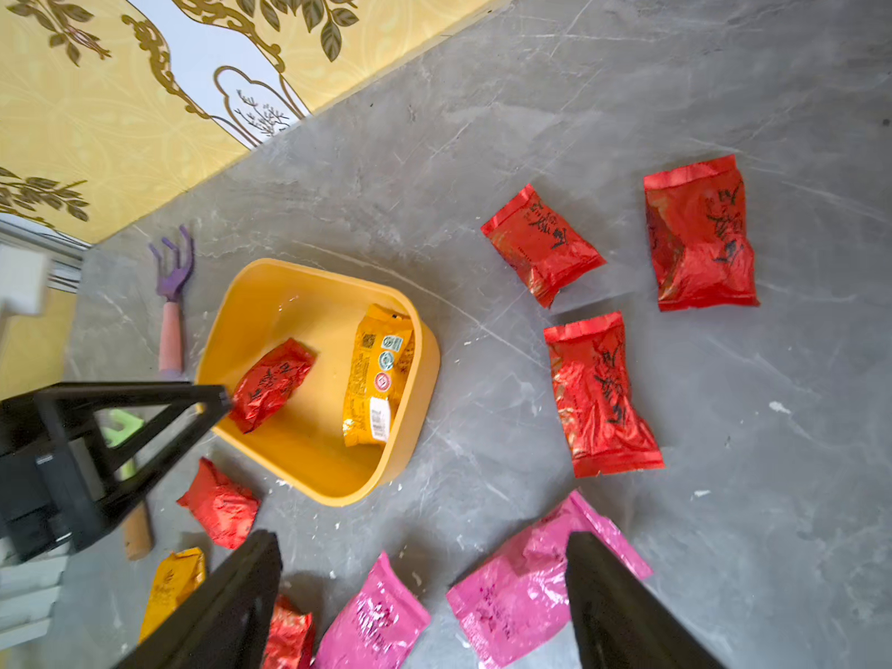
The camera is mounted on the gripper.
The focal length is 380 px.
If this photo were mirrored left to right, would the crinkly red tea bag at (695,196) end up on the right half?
no
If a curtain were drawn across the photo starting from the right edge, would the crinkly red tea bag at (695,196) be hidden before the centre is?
yes
